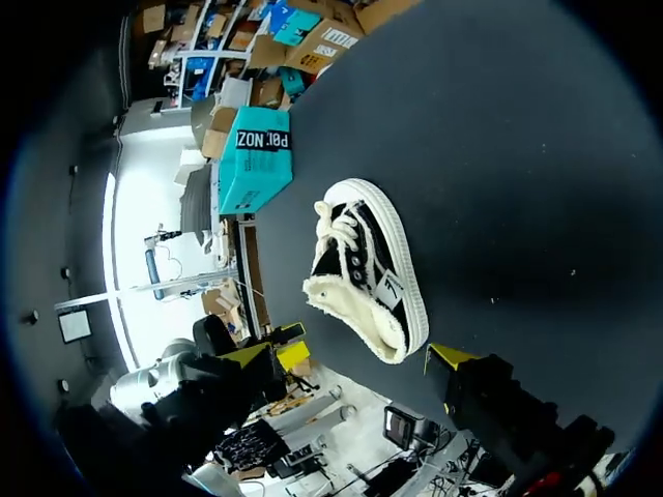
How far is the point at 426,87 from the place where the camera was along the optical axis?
0.658 feet

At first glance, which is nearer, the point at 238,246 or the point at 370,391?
the point at 238,246

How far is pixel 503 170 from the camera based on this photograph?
0.162 metres

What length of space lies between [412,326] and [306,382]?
2.469 m

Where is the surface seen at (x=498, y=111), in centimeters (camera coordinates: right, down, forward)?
(16.2, -16.3, 14.4)

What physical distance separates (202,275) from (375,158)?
135.5 cm

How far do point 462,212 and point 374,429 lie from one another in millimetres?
2144

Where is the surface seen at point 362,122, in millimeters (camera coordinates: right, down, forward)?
(26, -231, 301)

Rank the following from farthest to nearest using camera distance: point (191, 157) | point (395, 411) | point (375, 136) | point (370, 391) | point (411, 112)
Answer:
1. point (191, 157)
2. point (370, 391)
3. point (395, 411)
4. point (375, 136)
5. point (411, 112)

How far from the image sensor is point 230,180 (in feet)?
2.242

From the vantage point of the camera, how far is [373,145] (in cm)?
29.2

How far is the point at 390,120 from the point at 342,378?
2.062 m

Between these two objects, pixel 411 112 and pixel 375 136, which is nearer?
pixel 411 112

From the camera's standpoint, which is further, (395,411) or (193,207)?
(193,207)

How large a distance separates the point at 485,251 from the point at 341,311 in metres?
0.197

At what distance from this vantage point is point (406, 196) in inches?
10.44

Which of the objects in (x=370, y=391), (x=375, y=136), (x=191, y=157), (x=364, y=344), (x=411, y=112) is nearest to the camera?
(x=411, y=112)

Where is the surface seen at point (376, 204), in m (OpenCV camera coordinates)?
(0.039, -0.076, 0.267)

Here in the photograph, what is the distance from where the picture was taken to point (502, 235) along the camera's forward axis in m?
0.178

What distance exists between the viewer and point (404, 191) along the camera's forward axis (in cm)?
26.6

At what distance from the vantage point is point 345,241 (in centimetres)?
24.5

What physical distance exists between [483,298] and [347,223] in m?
0.182

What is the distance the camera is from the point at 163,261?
7.543ft
